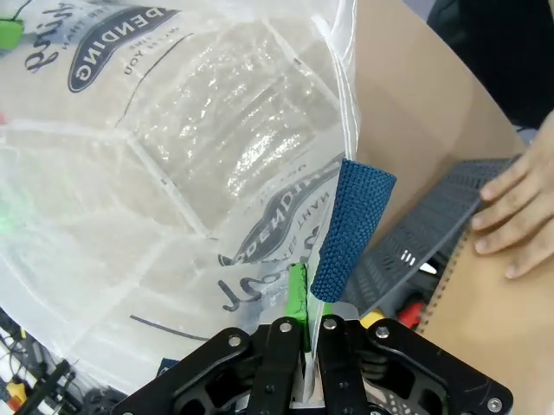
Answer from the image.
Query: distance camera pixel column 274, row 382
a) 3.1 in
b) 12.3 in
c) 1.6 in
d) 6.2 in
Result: a) 3.1 in
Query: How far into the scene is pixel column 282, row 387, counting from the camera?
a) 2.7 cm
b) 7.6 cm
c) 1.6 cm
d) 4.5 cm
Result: b) 7.6 cm
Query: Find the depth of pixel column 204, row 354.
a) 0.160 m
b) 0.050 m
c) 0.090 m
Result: c) 0.090 m
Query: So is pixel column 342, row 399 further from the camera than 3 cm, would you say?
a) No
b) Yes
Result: b) Yes
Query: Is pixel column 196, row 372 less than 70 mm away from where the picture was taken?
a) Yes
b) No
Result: b) No
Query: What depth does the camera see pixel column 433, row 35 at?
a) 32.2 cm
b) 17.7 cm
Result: a) 32.2 cm
